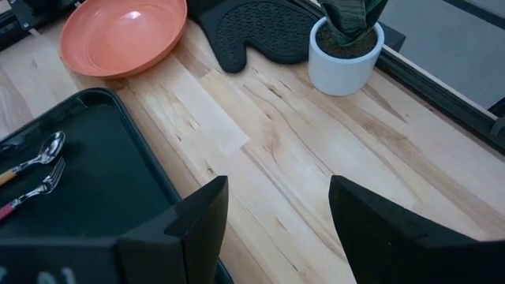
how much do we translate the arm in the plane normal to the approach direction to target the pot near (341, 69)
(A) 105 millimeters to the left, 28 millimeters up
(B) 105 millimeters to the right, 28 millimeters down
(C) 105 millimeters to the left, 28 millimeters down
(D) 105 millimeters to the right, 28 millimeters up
(D) 105 millimeters to the right, 28 millimeters up
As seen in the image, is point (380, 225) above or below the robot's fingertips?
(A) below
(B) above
(A) below
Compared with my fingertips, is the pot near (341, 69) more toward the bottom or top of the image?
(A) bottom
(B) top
(B) top
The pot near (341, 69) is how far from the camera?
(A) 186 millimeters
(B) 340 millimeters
(B) 340 millimeters
